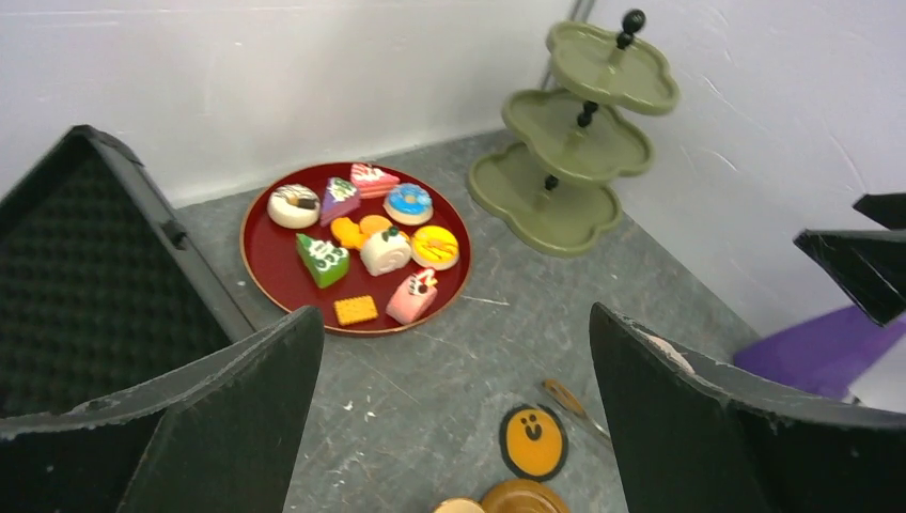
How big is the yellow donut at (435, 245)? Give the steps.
Real span ≈ 6.2 cm
Edge pixels: (412, 247), (457, 247)
Span in the image = 457 - 412 = 45 px
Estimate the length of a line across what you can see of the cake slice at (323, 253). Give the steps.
Real span ≈ 4.5 cm
Edge pixels: (304, 265), (336, 247)
Span in the image = √((336 - 304)² + (265 - 247)²) = 37 px
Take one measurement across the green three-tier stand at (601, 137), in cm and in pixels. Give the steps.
Real span ≈ 22.8 cm
Edge pixels: (522, 92), (649, 165)
Span in the image = √((649 - 522)² + (165 - 92)²) = 146 px
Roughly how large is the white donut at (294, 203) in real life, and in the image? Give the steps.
Real span ≈ 6.6 cm
Edge pixels: (267, 206), (319, 206)
Span in the image = 319 - 267 = 52 px
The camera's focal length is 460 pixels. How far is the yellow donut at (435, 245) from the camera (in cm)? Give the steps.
Distance = focal length × real span / span in the image = 460 × 6.2 / 45 = 63.4 cm
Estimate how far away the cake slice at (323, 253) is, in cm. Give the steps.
Distance = focal length × real span / span in the image = 460 × 4.5 / 37 = 55.9 cm
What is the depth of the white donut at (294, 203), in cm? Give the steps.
Distance = focal length × real span / span in the image = 460 × 6.6 / 52 = 58.4 cm
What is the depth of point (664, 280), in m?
0.755
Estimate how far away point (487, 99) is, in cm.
87.0
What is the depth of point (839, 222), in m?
0.636
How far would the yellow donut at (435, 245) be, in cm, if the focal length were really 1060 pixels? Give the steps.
Distance = focal length × real span / span in the image = 1060 × 6.2 / 45 = 146.0 cm
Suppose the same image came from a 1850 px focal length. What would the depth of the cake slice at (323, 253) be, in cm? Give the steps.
Distance = focal length × real span / span in the image = 1850 × 4.5 / 37 = 225.0 cm
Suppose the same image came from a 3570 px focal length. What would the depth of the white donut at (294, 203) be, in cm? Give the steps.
Distance = focal length × real span / span in the image = 3570 × 6.6 / 52 = 453.1 cm
